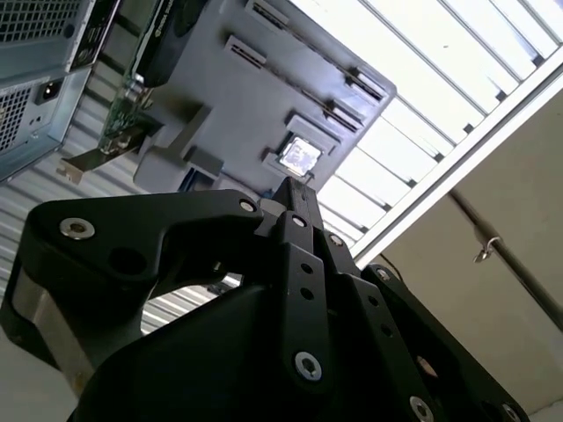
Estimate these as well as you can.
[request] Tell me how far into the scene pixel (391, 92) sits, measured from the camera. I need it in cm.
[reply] 33.5 cm
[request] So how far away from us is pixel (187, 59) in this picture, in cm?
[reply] 31.9 cm
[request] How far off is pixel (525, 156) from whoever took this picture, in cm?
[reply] 124.8 cm
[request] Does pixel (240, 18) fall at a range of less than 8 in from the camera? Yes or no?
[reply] no
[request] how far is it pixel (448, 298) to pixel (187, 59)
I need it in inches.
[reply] 65.4 in
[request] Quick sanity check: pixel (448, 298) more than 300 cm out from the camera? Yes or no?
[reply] no
